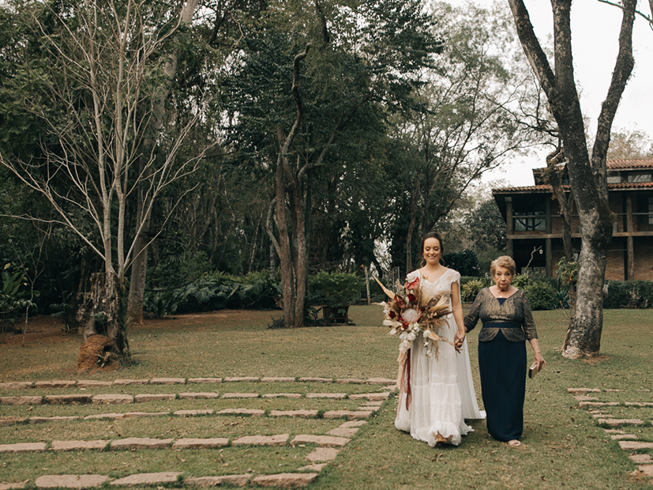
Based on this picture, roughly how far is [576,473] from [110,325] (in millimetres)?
7634

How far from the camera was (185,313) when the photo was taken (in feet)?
79.5

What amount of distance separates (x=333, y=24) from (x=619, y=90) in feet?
31.0

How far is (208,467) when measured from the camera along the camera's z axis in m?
4.61

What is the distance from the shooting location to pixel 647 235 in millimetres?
30124

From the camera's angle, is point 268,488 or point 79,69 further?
point 79,69

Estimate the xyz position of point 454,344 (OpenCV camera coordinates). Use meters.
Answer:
(1.06, 0.83, 5.21)

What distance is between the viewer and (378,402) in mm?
6931

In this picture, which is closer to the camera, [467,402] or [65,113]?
[467,402]

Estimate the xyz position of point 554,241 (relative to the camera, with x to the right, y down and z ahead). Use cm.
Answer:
(1223, -22, 3342)

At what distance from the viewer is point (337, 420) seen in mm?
6101

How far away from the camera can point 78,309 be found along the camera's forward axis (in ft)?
54.5

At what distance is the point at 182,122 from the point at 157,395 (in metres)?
13.7

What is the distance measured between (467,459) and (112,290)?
23.0ft

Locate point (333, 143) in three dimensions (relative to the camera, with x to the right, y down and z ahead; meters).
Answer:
(0.27, -2.75, 18.25)

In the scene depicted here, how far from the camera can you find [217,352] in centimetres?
1187

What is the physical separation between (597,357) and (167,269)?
18.0 metres

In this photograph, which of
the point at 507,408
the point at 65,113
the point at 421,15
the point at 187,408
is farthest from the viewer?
the point at 421,15

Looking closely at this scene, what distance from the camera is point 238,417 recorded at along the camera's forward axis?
20.5 feet

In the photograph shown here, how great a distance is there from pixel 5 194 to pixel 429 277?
12.5 m

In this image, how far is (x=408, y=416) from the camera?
5.52 m

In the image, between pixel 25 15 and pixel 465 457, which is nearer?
pixel 465 457

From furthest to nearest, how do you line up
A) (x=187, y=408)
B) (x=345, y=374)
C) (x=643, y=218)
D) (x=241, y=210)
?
(x=241, y=210) → (x=643, y=218) → (x=345, y=374) → (x=187, y=408)
